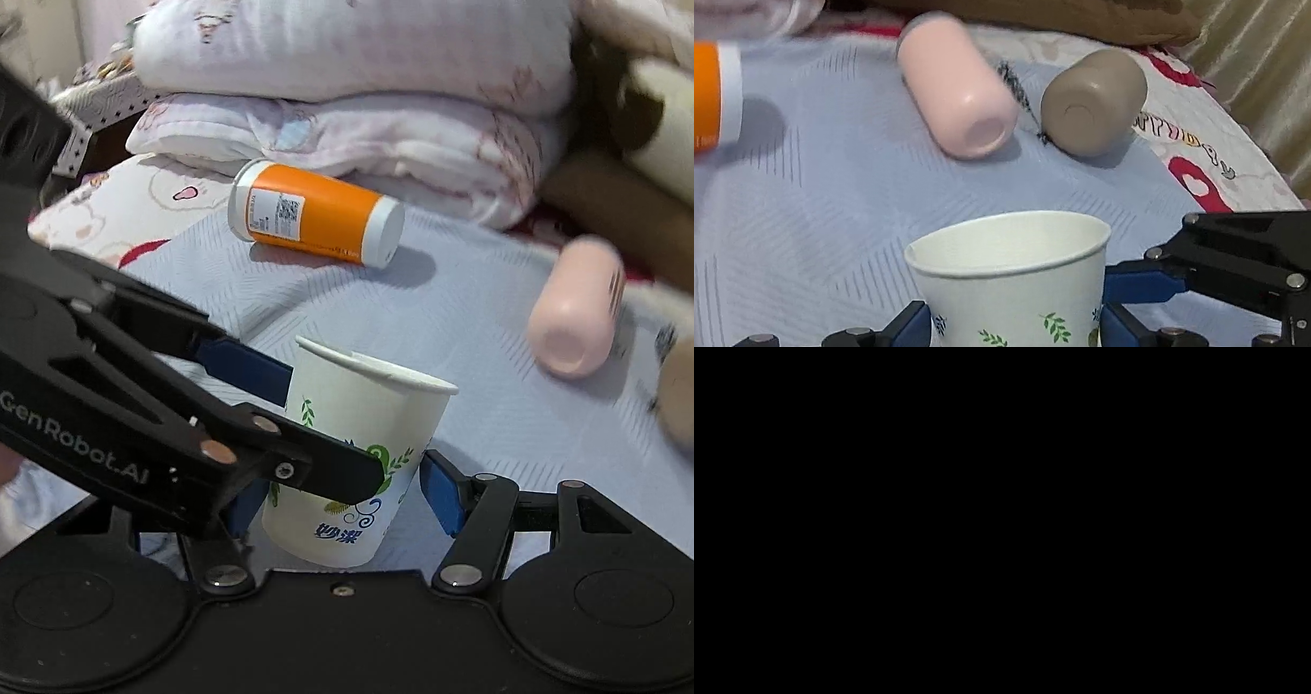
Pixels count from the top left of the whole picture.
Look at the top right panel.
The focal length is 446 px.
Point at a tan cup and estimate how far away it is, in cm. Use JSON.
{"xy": [1091, 100], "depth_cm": 33.3}
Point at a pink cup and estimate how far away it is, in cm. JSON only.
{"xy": [952, 95], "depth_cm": 27.9}
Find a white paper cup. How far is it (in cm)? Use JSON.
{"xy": [1014, 308], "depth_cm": 12.5}
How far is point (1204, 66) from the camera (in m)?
1.126
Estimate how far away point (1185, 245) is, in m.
0.180
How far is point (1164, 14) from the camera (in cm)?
67.2
